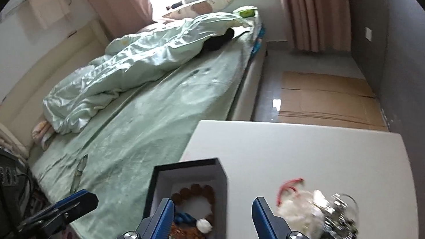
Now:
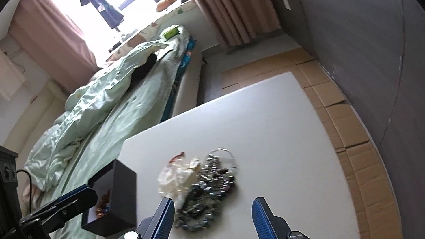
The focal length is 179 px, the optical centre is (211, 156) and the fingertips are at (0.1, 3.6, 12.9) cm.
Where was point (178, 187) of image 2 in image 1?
[306, 224]
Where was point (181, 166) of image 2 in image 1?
[307, 199]
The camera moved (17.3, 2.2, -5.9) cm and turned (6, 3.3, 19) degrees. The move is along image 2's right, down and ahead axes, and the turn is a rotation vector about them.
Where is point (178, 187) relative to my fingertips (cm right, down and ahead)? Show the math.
Same point in image 1: (306, 224)
Lens distortion: too large to triangulate
Depth ≈ 23.7 cm
Right of the camera ≈ -4.5 cm
Down from the camera ≈ 4.2 cm
From the fingertips = (right, down, depth) - fingertips = (-4.5, 4.2, 23.7) - (0.1, 3.6, 12.9) = (-4.6, 0.6, 10.8) cm
Between the fingers? no
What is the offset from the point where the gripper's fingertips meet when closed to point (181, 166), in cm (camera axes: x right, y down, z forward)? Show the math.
Same point in image 1: (307, 199)
Lens distortion: too large to triangulate
Depth ≈ 27.0 cm
Right of the camera = (x - centre x) * depth / focal length = (181 - 211) * 27.0 / 179 = -4.5 cm
Down from the camera = (y - centre y) * depth / focal length = (166 - 156) * 27.0 / 179 = 1.5 cm
From the fingertips = (right, down, depth) - fingertips = (-4.5, 1.5, 27.0) - (0.1, 3.6, 12.9) = (-4.6, -2.1, 14.1) cm
Between the fingers? no
